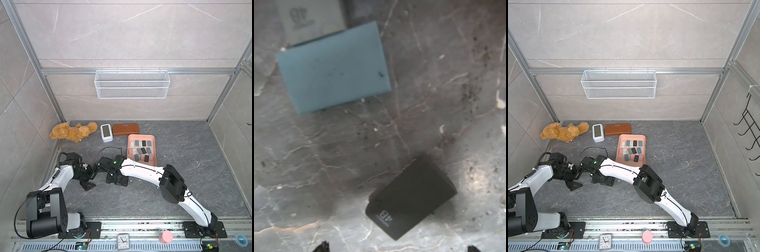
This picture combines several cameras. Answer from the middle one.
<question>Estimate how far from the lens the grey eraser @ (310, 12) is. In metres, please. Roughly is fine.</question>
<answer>0.07 m</answer>
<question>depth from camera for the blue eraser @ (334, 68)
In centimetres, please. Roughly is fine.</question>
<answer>8 cm</answer>
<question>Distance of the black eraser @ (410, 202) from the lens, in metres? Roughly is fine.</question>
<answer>0.10 m</answer>
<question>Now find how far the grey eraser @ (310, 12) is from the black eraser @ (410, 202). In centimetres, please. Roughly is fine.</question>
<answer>9 cm</answer>
